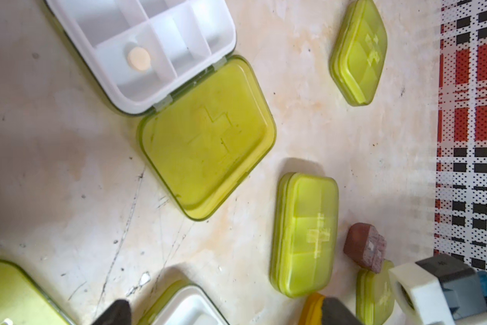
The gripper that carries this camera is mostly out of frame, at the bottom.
(1) After a 10 inches push forward along its pointing axis, is the end effector still shy of the small brown box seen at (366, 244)? Reply YES or NO.
Solution: NO
(2) Estimate how far the small brown box sits to the left or right of the gripper tips. Give it in inches.
Solution: I'd say 6.2 inches right.
